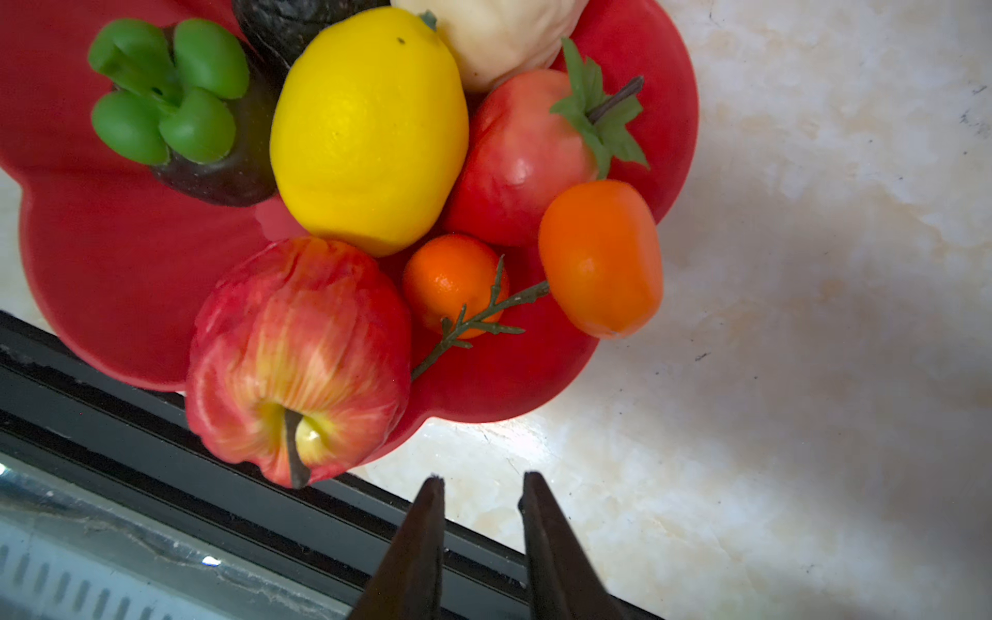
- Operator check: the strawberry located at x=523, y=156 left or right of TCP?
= right
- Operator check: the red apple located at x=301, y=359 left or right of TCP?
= left
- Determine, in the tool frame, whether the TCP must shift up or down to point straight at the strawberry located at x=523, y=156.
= up
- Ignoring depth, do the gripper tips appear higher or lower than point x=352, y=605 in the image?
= higher
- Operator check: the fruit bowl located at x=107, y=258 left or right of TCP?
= left
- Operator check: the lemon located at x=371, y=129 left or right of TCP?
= left
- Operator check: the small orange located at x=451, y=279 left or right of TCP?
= left
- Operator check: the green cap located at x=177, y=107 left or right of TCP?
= left
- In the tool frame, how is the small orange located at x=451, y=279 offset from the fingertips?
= 1.3 cm to the left / 3.5 cm up / 5.8 cm forward
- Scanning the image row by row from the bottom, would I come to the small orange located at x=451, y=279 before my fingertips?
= no
